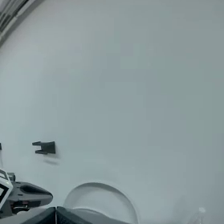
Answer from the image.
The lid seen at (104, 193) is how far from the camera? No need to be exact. 42 cm, roughly.
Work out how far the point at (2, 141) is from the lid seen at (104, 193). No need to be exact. roughly 152 cm
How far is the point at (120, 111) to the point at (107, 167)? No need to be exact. Somewhere around 31 cm.
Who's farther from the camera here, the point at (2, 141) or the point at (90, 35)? The point at (2, 141), it's more distant.
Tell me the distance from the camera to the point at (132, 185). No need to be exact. Around 59 cm.
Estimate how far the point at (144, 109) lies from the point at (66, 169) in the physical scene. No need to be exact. I'd say 61 cm.
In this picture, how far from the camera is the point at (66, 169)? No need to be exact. Looks like 74 cm.
